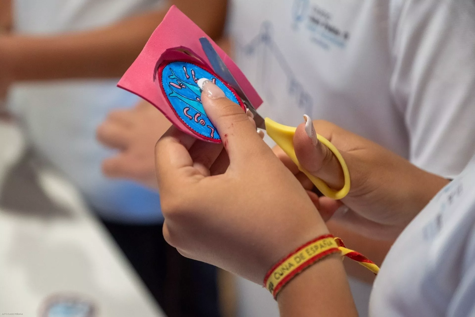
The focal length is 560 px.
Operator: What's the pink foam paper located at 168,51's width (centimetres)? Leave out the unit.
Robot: 7.0
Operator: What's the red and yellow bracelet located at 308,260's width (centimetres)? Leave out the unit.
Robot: 1.2
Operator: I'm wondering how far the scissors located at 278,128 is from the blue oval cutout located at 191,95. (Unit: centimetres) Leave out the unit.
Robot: 6.0
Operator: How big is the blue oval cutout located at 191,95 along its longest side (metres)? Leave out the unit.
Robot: 0.054
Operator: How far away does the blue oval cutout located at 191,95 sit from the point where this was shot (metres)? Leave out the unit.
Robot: 0.332
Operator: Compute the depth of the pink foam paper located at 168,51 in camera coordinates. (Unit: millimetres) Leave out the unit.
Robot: 329
